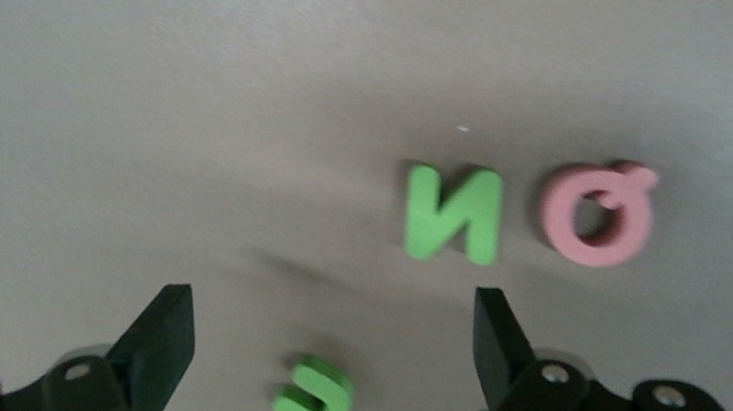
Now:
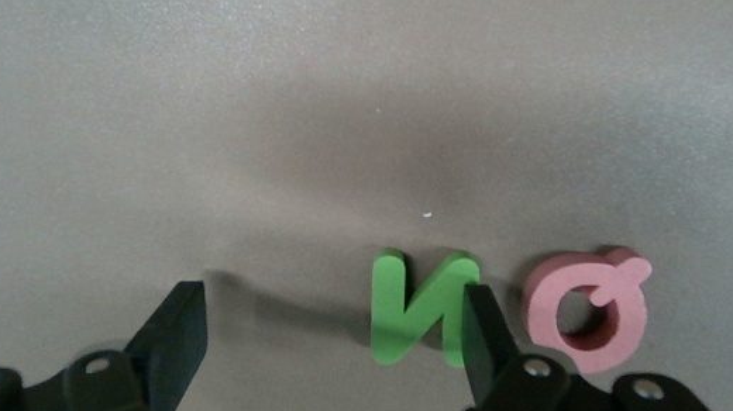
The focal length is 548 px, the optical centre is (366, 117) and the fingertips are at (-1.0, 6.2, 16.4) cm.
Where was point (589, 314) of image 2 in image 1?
[600, 217]
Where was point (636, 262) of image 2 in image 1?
[644, 172]
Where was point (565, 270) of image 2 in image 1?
[580, 178]
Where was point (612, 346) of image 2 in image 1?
[621, 245]
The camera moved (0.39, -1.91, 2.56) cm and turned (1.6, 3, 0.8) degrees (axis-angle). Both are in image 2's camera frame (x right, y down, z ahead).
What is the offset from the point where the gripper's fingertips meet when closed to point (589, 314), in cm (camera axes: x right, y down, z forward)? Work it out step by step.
Same point in image 1: (600, 217)
Lens distortion: small
Without the rotation = (600, 217) rotated by (-1.6, -3, -0.8) degrees = (569, 228)
Parallax in y = 228 - 314 = -86 px
Pixels from centre = 228 - 117 = 111 px
Depth = (focal length · move down - pixels from centre · move ahead) / parallax = (548 · (-1.91) - 111 · 2.56) / (-86) = (-1046.68 - 284.16) / (-86) = -1330.84 / (-86) = 15.5 cm
Right of the camera = (x - centre x) · depth / focal length = (589 - 366) · 15.5 / 548 = 6.3 cm
Down from the camera = (y - centre y) · depth / focal length = (314 - 117) · 15.5 / 548 = 5.6 cm
Offset = (right, down, depth) - fingertips = (6.3, 5.6, 15.5) - (-1.0, 6.2, 16.4) = (7.3, -0.6, -0.9) cm
If I closed now, would that point be between the fingertips? no
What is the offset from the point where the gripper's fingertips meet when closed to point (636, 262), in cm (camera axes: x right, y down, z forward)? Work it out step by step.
Same point in image 1: (644, 172)
Lens distortion: small
Without the rotation = (644, 172) rotated by (-1.6, -3, -0.8) degrees = (610, 182)
Parallax in y = 182 - 262 = -80 px
Pixels from centre = 182 - 117 = 65 px
Depth = (focal length · move down - pixels from centre · move ahead) / parallax = (548 · (-1.91) - 65 · 2.56) / (-80) = (-1046.68 - 166.4) / (-80) = -1213.08 / (-80) = 15.2 cm
Right of the camera = (x - centre x) · depth / focal length = (636 - 366) · 15.2 / 548 = 7.5 cm
Down from the camera = (y - centre y) · depth / focal length = (262 - 117) · 15.2 / 548 = 4.0 cm
Offset = (right, down, depth) - fingertips = (7.5, 4.0, 15.2) - (-1.0, 6.2, 16.4) = (8.5, -2.2, -1.2) cm
If I closed now, would that point be between the fingertips? no
